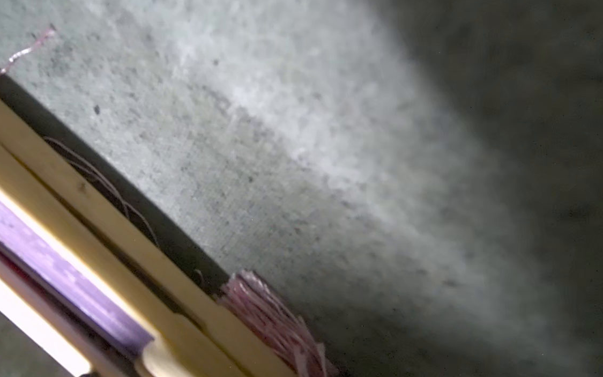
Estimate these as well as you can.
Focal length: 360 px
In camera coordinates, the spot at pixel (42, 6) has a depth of 71 mm.
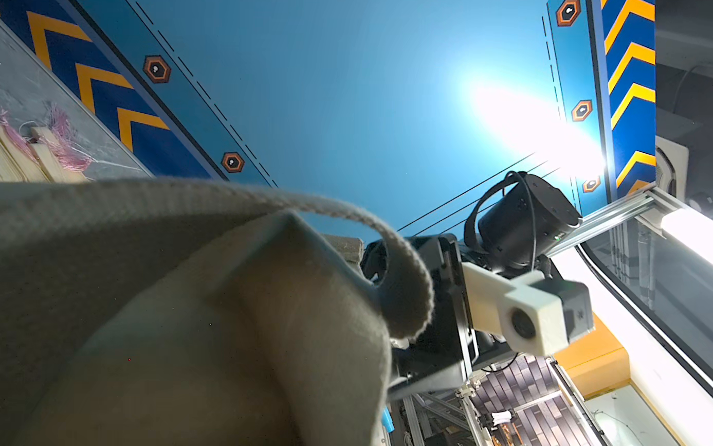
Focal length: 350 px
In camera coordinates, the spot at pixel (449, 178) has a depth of 797 mm.
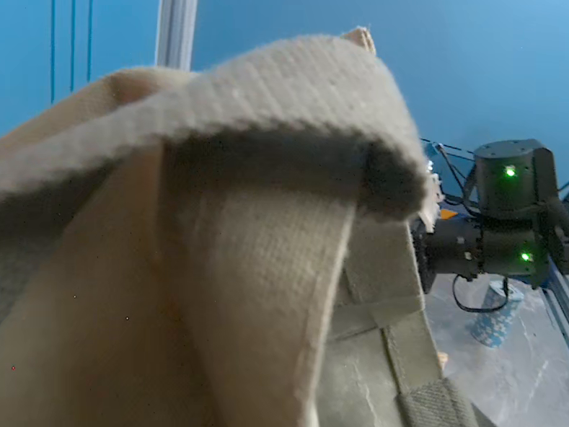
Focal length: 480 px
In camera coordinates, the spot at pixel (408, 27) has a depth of 751 mm.
